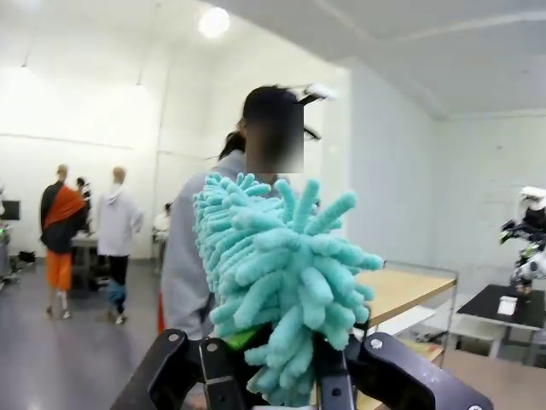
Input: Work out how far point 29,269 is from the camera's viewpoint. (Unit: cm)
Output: About 496.1 cm.
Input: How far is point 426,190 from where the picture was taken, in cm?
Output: Somewhere near 291.3 cm.
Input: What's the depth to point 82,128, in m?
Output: It's roughly 5.564 m from the lens.
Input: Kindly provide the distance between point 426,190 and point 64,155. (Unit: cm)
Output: Estimated: 652.1 cm.
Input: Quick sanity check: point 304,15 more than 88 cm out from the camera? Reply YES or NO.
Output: YES
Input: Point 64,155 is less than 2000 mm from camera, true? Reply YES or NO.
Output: NO
